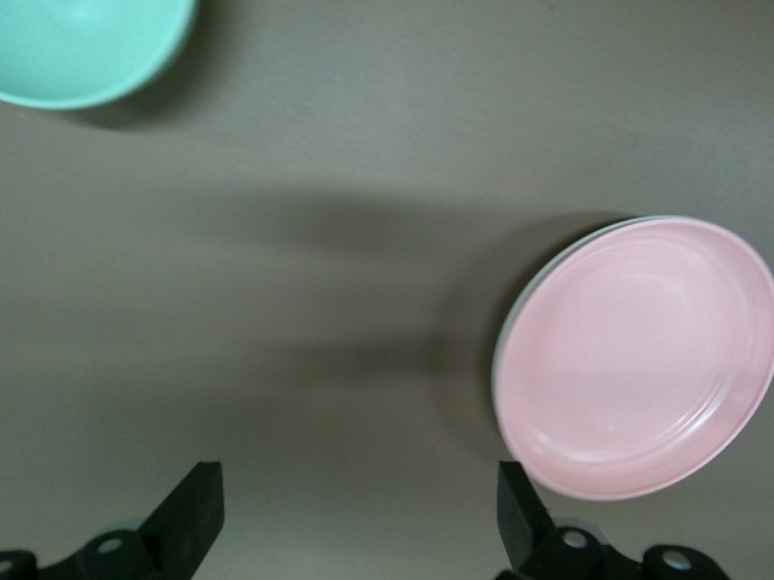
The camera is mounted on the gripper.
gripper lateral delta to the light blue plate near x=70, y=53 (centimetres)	left 15
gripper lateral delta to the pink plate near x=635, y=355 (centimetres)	right 18
